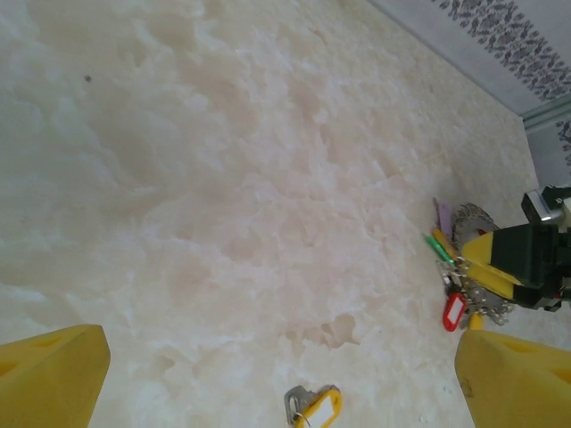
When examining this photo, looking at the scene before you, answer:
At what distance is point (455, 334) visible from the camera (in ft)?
1.29

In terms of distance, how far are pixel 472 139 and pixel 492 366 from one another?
573mm

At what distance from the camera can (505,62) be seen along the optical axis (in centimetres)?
64.3

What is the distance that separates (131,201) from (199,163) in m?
0.06

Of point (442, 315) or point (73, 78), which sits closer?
point (73, 78)

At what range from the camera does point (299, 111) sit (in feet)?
1.10

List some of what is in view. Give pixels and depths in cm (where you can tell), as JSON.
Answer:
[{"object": "keyring", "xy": [473, 218]}, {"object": "loose yellow-tagged key", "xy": [312, 409], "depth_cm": 25.4}]

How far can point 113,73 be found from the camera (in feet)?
0.77

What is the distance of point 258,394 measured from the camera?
9.35 inches

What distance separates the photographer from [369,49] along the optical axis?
1.456 feet

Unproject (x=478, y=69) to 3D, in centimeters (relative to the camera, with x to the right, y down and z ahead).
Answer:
(37.5, -27.7, 65.4)

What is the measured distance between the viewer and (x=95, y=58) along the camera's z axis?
231 millimetres

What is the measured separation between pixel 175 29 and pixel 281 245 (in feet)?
0.62

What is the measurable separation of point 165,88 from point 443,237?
0.35 m

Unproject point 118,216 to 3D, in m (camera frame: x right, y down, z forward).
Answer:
(-0.099, 0.000, 0.214)

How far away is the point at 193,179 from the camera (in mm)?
250

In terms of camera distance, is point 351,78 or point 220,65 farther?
point 351,78

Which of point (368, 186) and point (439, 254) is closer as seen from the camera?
point (368, 186)
